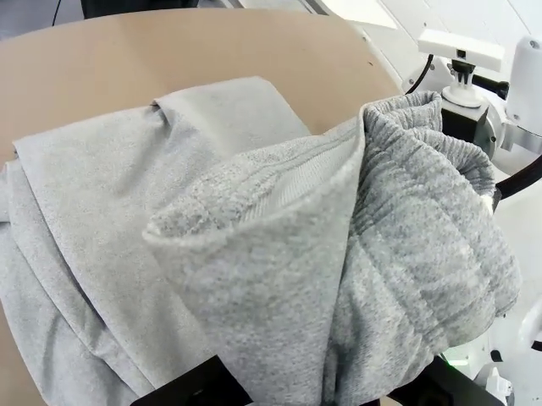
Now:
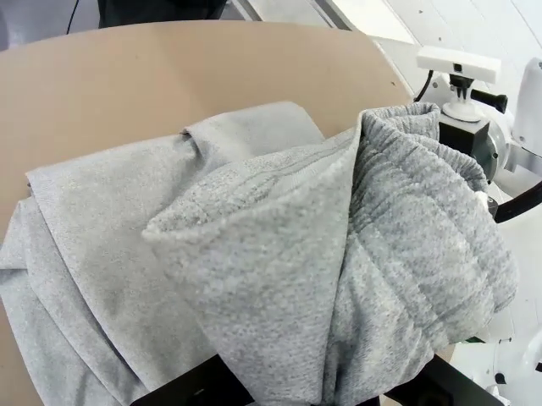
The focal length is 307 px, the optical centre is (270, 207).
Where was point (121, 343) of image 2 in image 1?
[89, 288]
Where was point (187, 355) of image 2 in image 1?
[151, 302]
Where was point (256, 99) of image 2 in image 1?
[223, 75]
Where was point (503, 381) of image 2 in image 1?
[499, 359]
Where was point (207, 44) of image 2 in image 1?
[178, 29]
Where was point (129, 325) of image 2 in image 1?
[98, 271]
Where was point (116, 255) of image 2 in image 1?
[88, 208]
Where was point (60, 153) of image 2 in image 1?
[43, 124]
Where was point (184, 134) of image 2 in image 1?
[153, 105]
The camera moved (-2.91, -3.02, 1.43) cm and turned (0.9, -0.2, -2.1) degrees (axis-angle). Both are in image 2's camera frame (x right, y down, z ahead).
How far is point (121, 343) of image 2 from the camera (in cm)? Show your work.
In image 1: (89, 288)
Lens distortion: too large to triangulate
Estimated depth ≈ 15.3 cm
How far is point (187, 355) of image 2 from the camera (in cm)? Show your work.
In image 1: (151, 302)
Lens distortion: too large to triangulate
Estimated depth ≈ 17.4 cm
